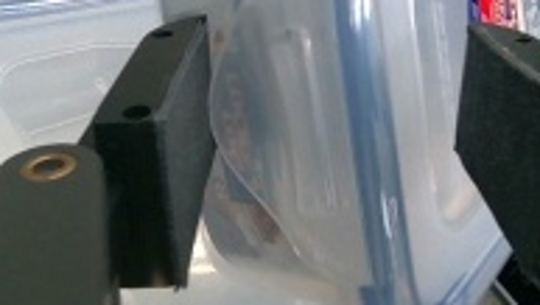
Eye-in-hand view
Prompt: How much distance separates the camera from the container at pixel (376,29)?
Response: Around 3.9 inches.

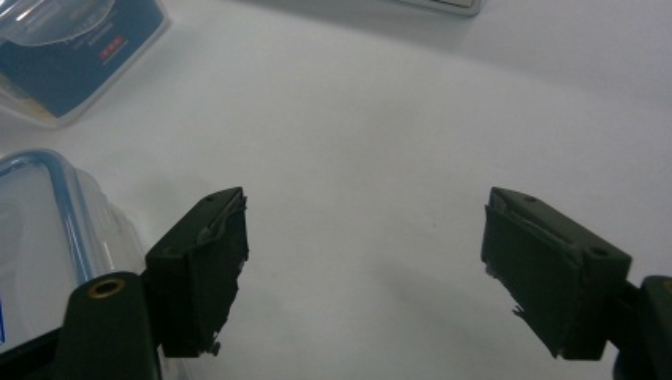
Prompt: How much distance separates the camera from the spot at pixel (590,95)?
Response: Around 6.9 inches.

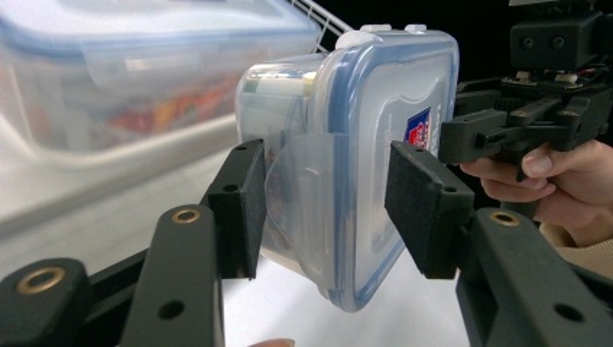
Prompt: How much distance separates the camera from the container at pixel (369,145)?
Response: Around 4.4 inches.

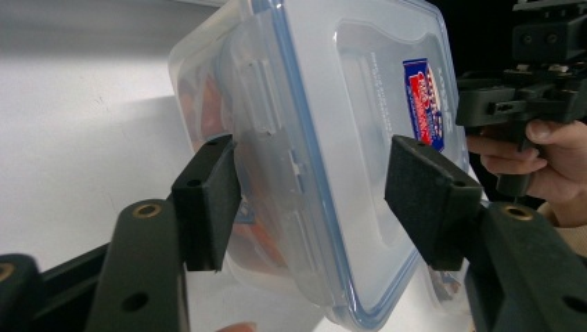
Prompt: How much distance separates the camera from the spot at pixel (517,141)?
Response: Around 9.5 inches.

